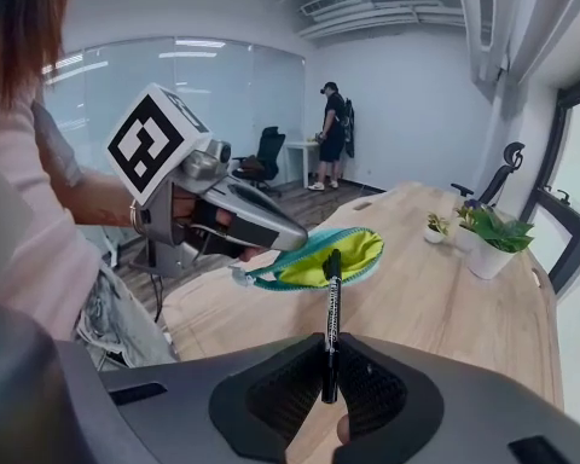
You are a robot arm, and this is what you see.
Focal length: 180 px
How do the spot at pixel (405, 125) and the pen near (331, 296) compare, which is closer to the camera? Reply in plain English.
In the comparison between the spot at pixel (405, 125) and the pen near (331, 296), the closer to the camera is the pen near (331, 296).

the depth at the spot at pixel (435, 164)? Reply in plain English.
The distance between the camera and the spot at pixel (435, 164) comes out to 197.8 centimeters.

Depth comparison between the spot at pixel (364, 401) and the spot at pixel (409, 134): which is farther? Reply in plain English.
Between the spot at pixel (364, 401) and the spot at pixel (409, 134), the more distant from the lens is the spot at pixel (409, 134).

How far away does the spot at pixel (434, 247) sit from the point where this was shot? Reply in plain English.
The spot at pixel (434, 247) lies at roughly 41.1 centimeters from the camera.

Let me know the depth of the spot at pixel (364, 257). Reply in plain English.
From the viewpoint of this photo, the spot at pixel (364, 257) is 17.7 centimeters away.

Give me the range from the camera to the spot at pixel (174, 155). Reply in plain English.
The distance between the lens and the spot at pixel (174, 155) is 11.5 centimeters.

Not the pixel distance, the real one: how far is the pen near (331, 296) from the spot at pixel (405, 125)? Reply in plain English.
distance from the pen near (331, 296) to the spot at pixel (405, 125) is roughly 302.0 centimeters

